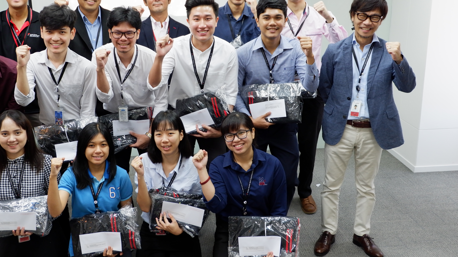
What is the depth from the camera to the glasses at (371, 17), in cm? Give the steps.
Edge pixels: (355, 14), (382, 18)
Actual size parallel to the image plane ≈ 15.1 cm
Apparent size = √((382 - 355)² + (18 - 14)²) = 27 px
Focal length ≈ 500 px
Depth = focal length · actual size / apparent size = 500 · 15.1 / 27 = 279.6 cm
